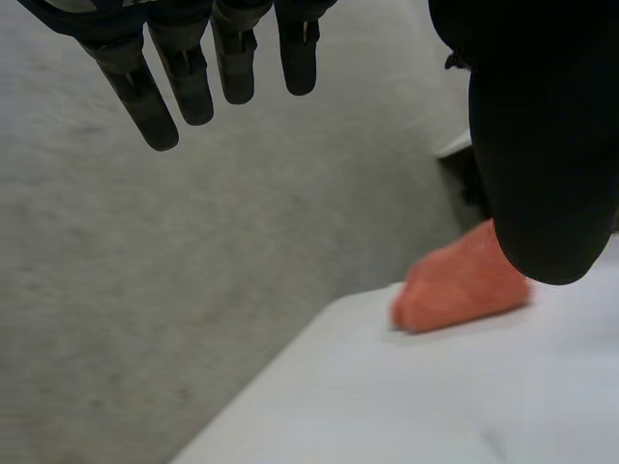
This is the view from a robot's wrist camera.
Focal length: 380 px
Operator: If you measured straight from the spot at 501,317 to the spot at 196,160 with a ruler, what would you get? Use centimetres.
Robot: 64.8cm
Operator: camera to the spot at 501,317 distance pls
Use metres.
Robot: 0.518m
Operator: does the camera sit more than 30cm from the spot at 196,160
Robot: yes
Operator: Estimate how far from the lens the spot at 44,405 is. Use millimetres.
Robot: 530mm
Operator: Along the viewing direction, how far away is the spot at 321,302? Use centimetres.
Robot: 95.5cm
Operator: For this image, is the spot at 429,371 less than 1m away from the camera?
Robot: yes
